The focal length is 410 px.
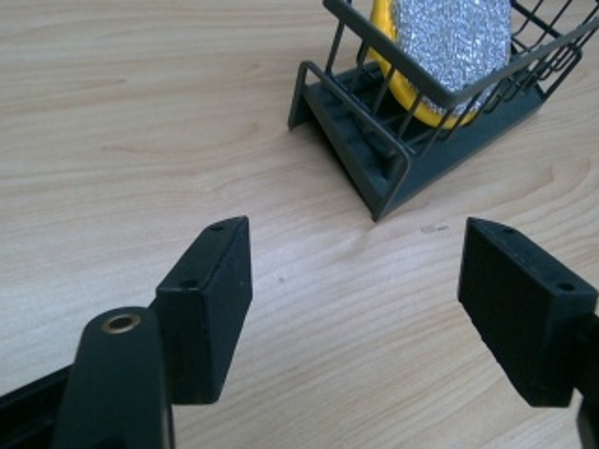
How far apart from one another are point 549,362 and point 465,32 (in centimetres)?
21.2

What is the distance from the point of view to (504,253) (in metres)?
0.081

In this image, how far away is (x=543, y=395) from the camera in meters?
0.072

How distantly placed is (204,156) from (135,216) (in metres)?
0.059

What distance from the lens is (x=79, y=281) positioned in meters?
0.207

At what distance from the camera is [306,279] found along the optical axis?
0.232m

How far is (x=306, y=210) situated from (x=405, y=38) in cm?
11.2

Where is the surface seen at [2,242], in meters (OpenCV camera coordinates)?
(-0.148, 0.009, 0.209)

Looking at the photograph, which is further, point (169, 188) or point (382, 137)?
point (169, 188)

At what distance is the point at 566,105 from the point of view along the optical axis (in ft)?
1.263

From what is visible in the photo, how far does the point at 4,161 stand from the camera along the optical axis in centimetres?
23.2

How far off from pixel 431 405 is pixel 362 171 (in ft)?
0.452

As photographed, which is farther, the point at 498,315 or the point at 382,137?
the point at 382,137

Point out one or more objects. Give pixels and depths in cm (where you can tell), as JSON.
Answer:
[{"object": "dark wire basket", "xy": [371, 158]}, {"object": "upright yellow-rimmed glittery disc", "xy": [450, 38], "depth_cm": 22.0}]

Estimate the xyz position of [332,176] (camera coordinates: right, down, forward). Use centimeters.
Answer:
(2.3, -3.2, 27.5)

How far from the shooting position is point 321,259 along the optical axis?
0.789 ft

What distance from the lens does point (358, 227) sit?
0.258m

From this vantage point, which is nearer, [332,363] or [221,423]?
[221,423]
